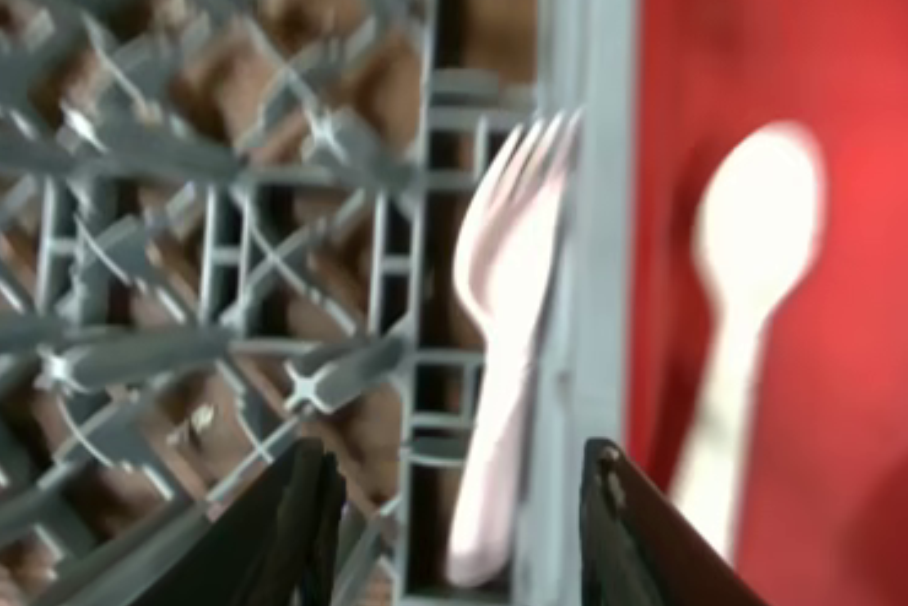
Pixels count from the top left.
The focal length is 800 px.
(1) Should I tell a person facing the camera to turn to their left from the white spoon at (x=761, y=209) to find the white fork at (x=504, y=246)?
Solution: no
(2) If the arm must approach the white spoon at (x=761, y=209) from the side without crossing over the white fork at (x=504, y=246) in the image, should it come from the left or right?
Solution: right
